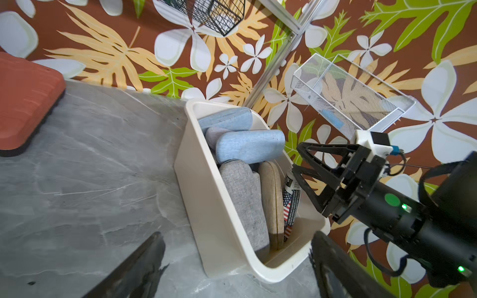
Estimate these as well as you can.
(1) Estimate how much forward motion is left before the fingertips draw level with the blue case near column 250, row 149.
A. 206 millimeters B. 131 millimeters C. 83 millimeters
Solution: A.
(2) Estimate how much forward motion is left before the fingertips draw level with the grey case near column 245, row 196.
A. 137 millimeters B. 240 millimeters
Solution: A.
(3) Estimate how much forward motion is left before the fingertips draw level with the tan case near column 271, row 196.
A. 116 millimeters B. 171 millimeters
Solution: B.
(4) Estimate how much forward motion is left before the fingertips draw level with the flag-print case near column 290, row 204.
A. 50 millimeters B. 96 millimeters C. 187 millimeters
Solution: C.
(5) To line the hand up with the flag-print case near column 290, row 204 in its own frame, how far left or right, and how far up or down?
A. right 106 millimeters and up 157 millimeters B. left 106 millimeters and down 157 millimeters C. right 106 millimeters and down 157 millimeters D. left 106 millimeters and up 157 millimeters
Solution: C.
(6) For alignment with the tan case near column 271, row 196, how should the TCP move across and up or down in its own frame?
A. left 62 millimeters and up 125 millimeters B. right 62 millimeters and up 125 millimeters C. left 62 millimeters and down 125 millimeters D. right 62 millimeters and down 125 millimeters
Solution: D.
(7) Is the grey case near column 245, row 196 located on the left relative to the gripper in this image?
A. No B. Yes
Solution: A.
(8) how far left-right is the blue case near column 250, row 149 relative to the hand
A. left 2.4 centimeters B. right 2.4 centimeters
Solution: B.
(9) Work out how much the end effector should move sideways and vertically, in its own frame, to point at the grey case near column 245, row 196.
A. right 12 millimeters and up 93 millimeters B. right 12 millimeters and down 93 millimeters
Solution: B.
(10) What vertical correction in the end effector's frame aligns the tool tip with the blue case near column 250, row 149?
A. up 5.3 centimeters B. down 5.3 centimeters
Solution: B.
